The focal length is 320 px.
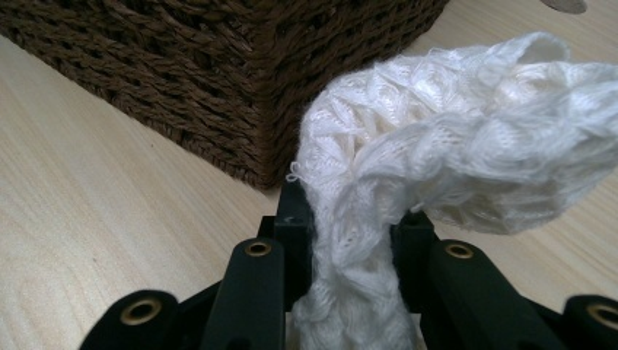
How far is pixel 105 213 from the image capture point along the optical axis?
14.7 cm

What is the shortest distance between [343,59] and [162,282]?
0.436 ft

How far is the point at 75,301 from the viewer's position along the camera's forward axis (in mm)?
128

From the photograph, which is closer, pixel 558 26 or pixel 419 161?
pixel 419 161

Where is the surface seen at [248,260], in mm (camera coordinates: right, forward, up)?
(-13, 67, -18)

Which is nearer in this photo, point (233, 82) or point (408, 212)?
point (408, 212)

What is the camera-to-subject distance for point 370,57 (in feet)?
0.62

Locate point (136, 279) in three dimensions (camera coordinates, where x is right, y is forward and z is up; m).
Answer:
(-0.073, 0.134, -0.045)

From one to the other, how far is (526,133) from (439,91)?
0.069 feet

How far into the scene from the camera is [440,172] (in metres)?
0.07

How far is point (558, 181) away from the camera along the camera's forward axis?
63mm

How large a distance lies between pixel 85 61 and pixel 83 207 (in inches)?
3.03

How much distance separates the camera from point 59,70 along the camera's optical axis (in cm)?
18.8

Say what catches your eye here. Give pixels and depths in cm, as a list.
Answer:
- cloth (451,124): 6.7 cm

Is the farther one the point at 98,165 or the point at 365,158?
the point at 98,165

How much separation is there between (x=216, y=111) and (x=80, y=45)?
8.5cm

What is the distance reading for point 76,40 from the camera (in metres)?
0.15

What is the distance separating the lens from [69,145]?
0.16m
